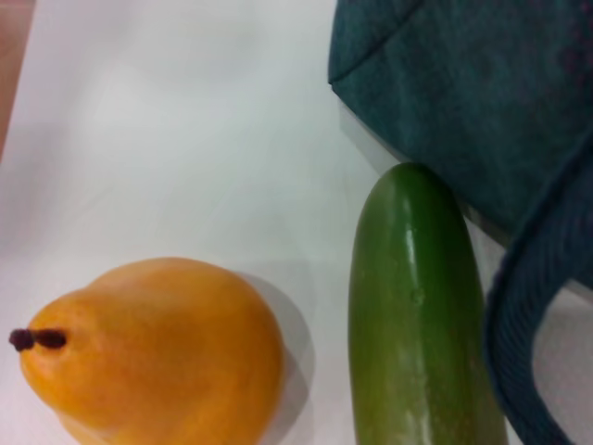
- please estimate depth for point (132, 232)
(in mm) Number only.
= 241
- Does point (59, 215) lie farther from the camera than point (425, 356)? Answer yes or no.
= yes
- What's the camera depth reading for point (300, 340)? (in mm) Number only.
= 224
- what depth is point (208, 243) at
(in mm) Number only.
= 239
